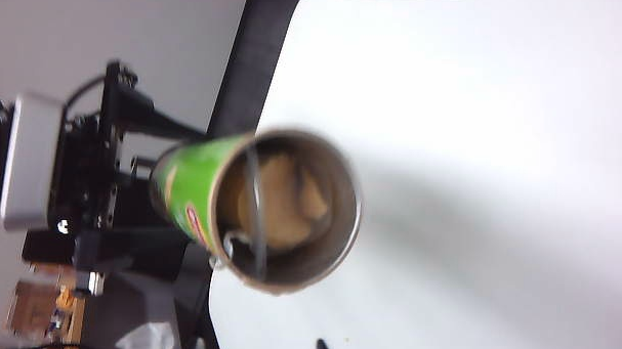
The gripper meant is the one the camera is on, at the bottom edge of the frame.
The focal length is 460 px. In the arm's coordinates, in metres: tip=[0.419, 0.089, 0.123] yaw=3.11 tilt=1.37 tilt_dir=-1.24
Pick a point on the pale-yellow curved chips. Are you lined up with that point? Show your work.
Pale-yellow curved chips: at (286, 202)
Going straight down, the gripper lands: below the image
Gap right in the image ≈ -0.070 m
Gap up in the image ≈ 0.081 m
Image right, in the arm's axes = (cos(yaw), sin(yaw)) = (cos(3.11), sin(3.11)) = (-1.000, 0.032)
Image up, in the arm's axes = (-sin(yaw), cos(yaw)) = (-0.032, -1.000)
Move = gap right × image right + gap up × image up = -0.070 × (-1.000, 0.032) + 0.081 × (-0.032, -1.000) = (0.067, -0.083) m
Target = tip + move = (0.419, 0.089) + (0.067, -0.083) = (0.486, 0.006) m
Length of the move = √(0.067² + (-0.083)²) = 0.107 m
Lined up (within 0.02 m)? 0.107 ≥ 0.02, so no
